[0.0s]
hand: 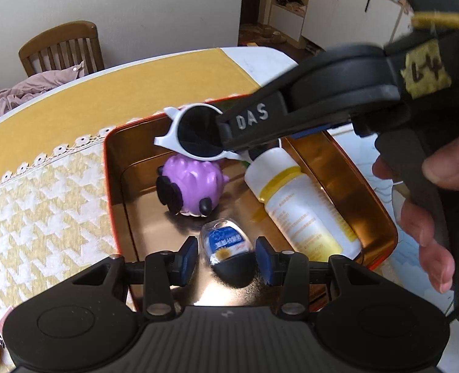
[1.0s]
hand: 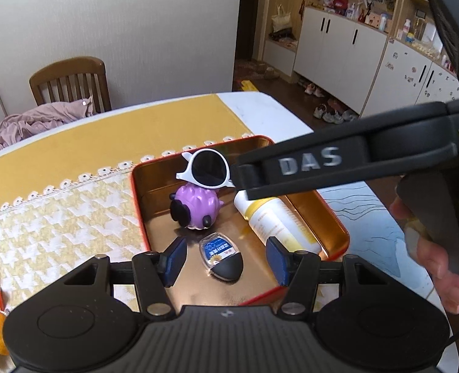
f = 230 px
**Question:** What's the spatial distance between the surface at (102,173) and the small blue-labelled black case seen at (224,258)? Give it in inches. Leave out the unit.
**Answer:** 9

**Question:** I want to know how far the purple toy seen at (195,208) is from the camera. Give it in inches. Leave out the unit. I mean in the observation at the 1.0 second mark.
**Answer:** 9

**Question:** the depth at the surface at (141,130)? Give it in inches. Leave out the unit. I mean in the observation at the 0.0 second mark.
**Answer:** 7

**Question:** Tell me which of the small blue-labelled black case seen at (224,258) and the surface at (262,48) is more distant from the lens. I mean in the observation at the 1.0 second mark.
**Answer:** surface at (262,48)

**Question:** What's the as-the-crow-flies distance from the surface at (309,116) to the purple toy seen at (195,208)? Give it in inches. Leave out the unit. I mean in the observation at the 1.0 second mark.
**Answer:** 79

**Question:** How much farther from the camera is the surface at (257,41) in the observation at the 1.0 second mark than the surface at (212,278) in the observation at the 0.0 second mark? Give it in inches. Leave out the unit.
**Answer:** 95

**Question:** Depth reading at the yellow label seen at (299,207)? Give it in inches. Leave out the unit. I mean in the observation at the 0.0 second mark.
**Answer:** 6

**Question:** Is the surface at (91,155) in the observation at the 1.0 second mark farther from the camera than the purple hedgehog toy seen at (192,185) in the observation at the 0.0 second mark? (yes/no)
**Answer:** Yes

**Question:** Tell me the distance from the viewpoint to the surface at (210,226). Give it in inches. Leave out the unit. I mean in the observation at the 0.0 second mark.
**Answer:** 7

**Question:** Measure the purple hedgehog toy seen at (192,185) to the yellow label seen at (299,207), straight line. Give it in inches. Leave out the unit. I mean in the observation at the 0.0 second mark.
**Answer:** 3

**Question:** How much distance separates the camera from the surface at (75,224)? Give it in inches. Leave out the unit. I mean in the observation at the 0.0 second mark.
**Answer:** 7

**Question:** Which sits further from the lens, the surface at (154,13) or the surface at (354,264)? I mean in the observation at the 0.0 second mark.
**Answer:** surface at (154,13)

